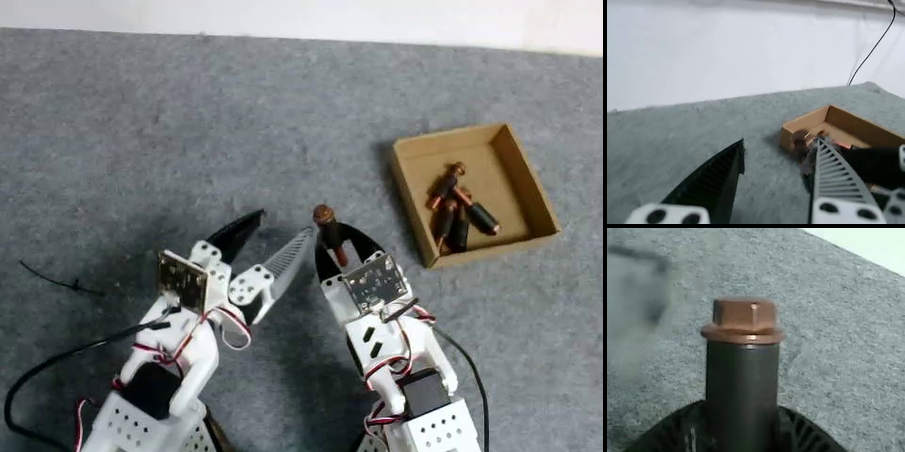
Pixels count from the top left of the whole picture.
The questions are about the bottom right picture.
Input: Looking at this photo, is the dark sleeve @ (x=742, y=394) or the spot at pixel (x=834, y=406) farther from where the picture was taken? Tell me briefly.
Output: Looks like the spot at pixel (x=834, y=406).
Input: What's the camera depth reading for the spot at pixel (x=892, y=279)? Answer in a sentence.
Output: Its depth is about 0.438 m.
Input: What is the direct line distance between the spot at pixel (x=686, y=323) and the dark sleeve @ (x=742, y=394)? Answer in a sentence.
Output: That's roughly 0.208 m.
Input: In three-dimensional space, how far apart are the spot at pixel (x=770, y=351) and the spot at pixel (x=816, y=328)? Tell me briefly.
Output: Best guess: 0.237 m.
